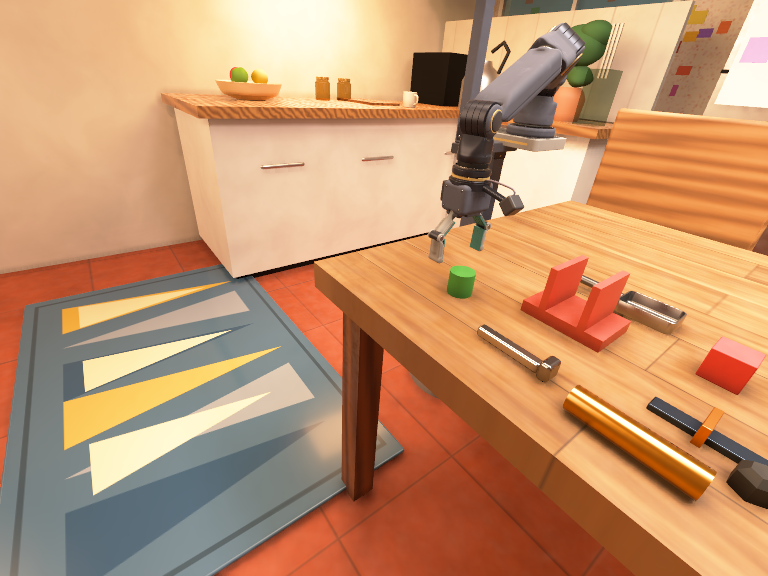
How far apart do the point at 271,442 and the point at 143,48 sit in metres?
2.25

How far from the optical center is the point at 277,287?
2.15 meters

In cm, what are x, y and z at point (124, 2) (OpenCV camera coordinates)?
(-136.3, -150.0, 192.1)

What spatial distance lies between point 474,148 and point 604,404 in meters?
0.39

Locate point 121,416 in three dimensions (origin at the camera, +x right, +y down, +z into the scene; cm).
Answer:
(-92.1, 45.1, 128.2)

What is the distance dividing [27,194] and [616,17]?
348.3 cm

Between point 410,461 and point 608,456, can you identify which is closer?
point 608,456

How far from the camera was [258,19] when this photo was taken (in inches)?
90.80

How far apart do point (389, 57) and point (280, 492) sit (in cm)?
310.9

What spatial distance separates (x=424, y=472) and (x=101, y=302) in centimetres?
180.0

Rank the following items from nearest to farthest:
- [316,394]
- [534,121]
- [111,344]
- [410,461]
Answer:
[534,121] < [410,461] < [316,394] < [111,344]

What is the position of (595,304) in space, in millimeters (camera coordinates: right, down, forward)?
(317, 25, 547)

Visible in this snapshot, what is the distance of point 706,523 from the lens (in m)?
0.34

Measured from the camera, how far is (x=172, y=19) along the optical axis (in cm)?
206.2

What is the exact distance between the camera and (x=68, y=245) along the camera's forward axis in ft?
7.28

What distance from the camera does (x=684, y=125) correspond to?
1.07m

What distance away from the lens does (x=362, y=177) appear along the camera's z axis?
2333 mm

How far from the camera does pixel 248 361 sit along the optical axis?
156.4 centimetres

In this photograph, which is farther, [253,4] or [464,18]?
[464,18]

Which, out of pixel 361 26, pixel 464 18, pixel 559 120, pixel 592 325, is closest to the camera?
pixel 592 325

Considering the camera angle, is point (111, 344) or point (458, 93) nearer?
point (111, 344)

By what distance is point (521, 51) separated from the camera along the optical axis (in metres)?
2.61

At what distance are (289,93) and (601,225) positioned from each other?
2.33m
